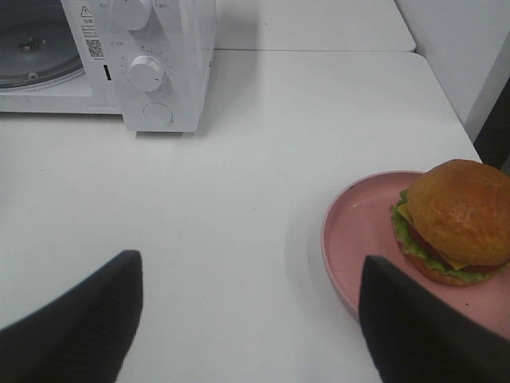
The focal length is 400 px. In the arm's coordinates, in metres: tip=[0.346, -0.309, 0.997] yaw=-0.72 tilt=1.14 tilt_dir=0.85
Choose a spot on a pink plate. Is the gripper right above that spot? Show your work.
Pink plate: pixel (356, 227)
Going straight down, the gripper lands: below the image
Error right in the image ~ 0.114 m
Error up in the image ~ 0.190 m
Image right, in the arm's axes = (cos(yaw), sin(yaw)) = (cos(-0.72), sin(-0.72)) = (0.752, -0.659)
Image up, in the arm's axes = (-sin(yaw), cos(yaw)) = (0.659, 0.752)
Move = error right * image right + error up * image up = 0.114 * (0.752, -0.659) + 0.190 * (0.659, 0.752) = (0.211, 0.068) m
New position = tip + move = (0.346, -0.309) + (0.211, 0.068) = (0.557, -0.241) m
Distance to move = sqrt(0.211**2 + 0.068**2) = 0.222 m
Lined up (within 0.02 m)? 0.222 >= 0.02, so no
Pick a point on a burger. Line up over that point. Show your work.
Burger: pixel (450, 219)
Going straight down, the gripper lands: below the image
Error right in the image ~ 0.167 m
Error up in the image ~ 0.143 m
Image right, in the arm's axes = (cos(yaw), sin(yaw)) = (cos(-0.72), sin(-0.72)) = (0.752, -0.659)
Image up, in the arm's axes = (-sin(yaw), cos(yaw)) = (0.659, 0.752)
Move = error right * image right + error up * image up = 0.167 * (0.752, -0.659) + 0.143 * (0.659, 0.752) = (0.220, -0.003) m
New position = tip + move = (0.346, -0.309) + (0.220, -0.003) = (0.566, -0.312) m
Distance to move = sqrt(0.220**2 + (-0.003)**2) = 0.220 m
Lined up before the move (within 0.02 m)? 0.220 >= 0.02, so no
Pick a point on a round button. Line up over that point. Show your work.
Round button: pixel (156, 113)
Going straight down, the gripper lands: below the image
Error right in the image ~ -0.109 m
Error up in the image ~ 0.332 m
Image right, in the arm's axes = (cos(yaw), sin(yaw)) = (cos(-0.72), sin(-0.72)) = (0.752, -0.659)
Image up, in the arm's axes = (-sin(yaw), cos(yaw)) = (0.659, 0.752)
Move = error right * image right + error up * image up = -0.109 * (0.752, -0.659) + 0.332 * (0.659, 0.752) = (0.137, 0.321) m
New position = tip + move = (0.346, -0.309) + (0.137, 0.321) = (0.483, 0.012) m
Distance to move = sqrt(0.137**2 + 0.321**2) = 0.349 m
Lined up before the move (within 0.02 m)? 0.349 >= 0.02, so no
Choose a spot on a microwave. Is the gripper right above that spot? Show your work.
Microwave: pixel (133, 59)
Going straight down, the gripper lands: below the image
Error right in the image ~ -0.122 m
Error up in the image ~ 0.330 m
Image right, in the arm's axes = (cos(yaw), sin(yaw)) = (cos(-0.72), sin(-0.72)) = (0.752, -0.659)
Image up, in the arm's axes = (-sin(yaw), cos(yaw)) = (0.659, 0.752)
Move = error right * image right + error up * image up = -0.122 * (0.752, -0.659) + 0.330 * (0.659, 0.752) = (0.126, 0.329) m
New position = tip + move = (0.346, -0.309) + (0.126, 0.329) = (0.472, 0.020) m
Distance to move = sqrt(0.126**2 + 0.329**2) = 0.352 m
Lined up (within 0.02 m)? 0.352 >= 0.02, so no
